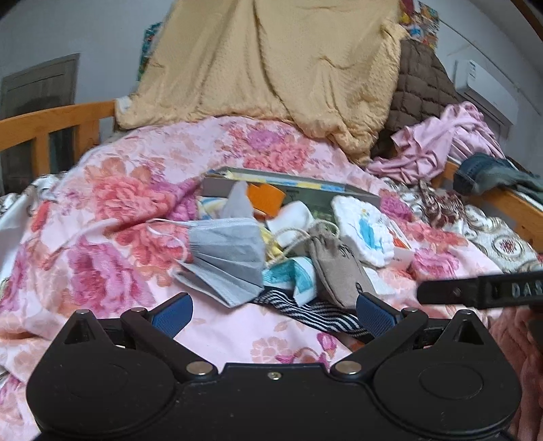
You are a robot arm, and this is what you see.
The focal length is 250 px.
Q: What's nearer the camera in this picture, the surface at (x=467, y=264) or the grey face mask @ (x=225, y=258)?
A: the grey face mask @ (x=225, y=258)
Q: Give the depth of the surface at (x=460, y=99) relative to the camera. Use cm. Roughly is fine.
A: 90 cm
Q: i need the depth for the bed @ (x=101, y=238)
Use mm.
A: 251 mm
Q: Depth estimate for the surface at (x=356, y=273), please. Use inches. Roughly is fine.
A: 10 in
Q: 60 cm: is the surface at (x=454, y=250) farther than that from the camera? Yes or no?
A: no
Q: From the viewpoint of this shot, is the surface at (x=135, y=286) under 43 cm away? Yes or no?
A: yes
